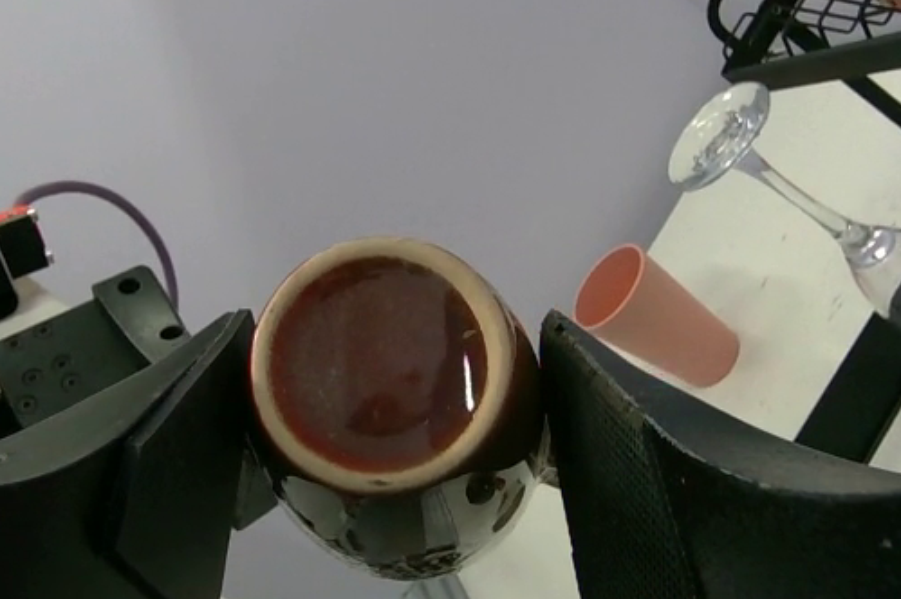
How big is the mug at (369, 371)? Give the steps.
Physical span ≈ 5.8 cm
Edges: (295, 271), (493, 540)
Apparent span = √((493 − 295)² + (540 − 271)²) = 334 px
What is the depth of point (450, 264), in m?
0.120
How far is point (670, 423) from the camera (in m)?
0.085
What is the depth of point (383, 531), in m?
0.112
